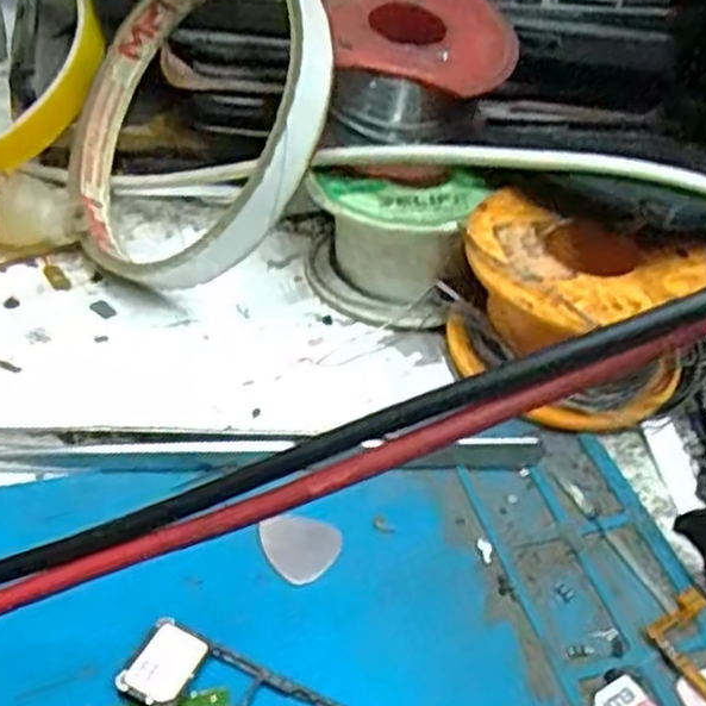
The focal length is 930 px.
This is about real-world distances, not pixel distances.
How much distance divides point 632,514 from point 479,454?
0.106 ft

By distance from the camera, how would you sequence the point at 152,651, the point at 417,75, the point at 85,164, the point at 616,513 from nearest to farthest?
the point at 152,651
the point at 616,513
the point at 417,75
the point at 85,164

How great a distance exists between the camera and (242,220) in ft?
0.657

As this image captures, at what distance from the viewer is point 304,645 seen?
158 mm

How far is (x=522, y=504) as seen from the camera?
0.184m

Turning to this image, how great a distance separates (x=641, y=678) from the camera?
0.156 metres

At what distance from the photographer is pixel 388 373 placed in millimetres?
215

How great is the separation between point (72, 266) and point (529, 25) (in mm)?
131

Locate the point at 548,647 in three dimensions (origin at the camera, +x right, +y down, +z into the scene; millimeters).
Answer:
(34, 51, 160)

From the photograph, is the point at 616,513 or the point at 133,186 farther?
the point at 133,186

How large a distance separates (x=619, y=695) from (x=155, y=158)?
0.613 ft

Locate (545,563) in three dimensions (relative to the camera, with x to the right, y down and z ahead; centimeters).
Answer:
(3.6, 4.0, 17.4)

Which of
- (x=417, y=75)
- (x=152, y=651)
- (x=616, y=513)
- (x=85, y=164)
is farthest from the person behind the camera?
(x=85, y=164)

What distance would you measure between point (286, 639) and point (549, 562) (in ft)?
0.170

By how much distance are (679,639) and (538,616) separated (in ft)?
0.079

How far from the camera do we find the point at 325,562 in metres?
0.170

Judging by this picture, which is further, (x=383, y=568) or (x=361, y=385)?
(x=361, y=385)

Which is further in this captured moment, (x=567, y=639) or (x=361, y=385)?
(x=361, y=385)

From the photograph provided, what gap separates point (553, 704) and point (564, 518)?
0.132 ft

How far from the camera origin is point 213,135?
0.257m

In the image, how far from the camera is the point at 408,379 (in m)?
0.214

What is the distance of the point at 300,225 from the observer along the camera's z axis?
10.14 inches

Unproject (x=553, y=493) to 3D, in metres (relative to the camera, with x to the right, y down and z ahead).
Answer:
(0.040, 0.028, 0.186)
